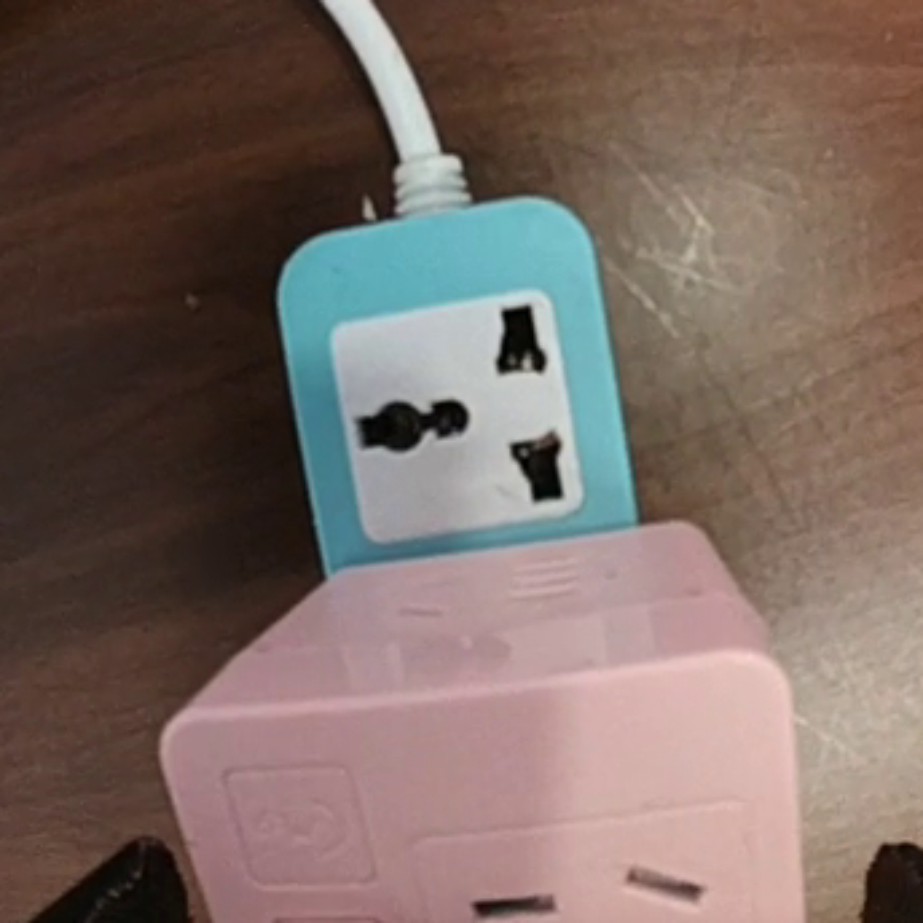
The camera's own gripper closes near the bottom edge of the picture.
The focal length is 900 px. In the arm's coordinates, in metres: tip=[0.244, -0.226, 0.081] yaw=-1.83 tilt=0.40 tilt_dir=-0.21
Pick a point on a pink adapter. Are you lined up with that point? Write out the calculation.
Pink adapter: pixel (486, 808)
Spot straight below the gripper: (523, 902)
Gap right in the picture ≈ -0.002 m
Gap up in the picture ≈ 0.021 m
Picture right, in the arm's axes = (cos(yaw), sin(yaw)) = (cos(-1.83), sin(-1.83)) = (-0.256, -0.967)
Picture up, in the arm's axes = (-sin(yaw), cos(yaw)) = (0.967, -0.256)
Move = gap right × picture right + gap up × picture up = -0.002 × (-0.256, -0.967) + 0.021 × (0.967, -0.256) = (0.021, -0.003) m
Target = tip + move = (0.244, -0.226) + (0.021, -0.003) = (0.265, -0.229) m
Length of the move = √(0.021² + (-0.003)²) = 0.021 m
Lined up (within 0.02 m)? 0.021 ≥ 0.02, so no
